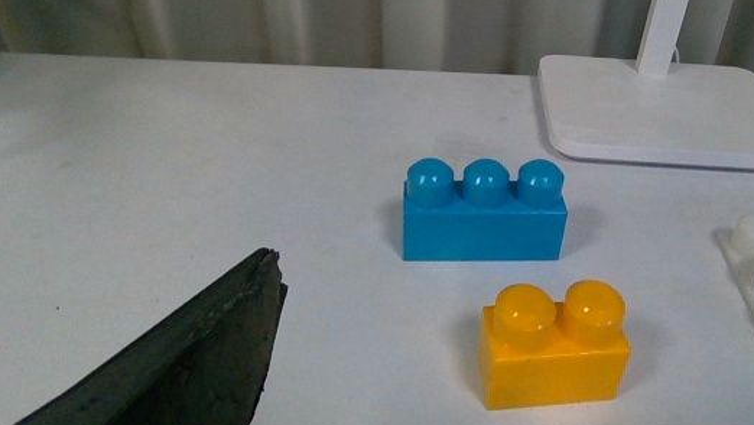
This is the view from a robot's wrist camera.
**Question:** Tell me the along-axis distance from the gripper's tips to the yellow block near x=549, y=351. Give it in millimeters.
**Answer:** 99 mm

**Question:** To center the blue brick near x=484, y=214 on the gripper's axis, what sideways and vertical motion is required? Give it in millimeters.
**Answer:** 4 mm right; 125 mm down

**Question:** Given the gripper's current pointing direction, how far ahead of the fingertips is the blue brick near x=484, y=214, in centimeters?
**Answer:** 19.5 cm

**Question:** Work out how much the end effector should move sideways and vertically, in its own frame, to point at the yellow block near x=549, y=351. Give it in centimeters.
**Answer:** 2.9 cm right; 13.1 cm down

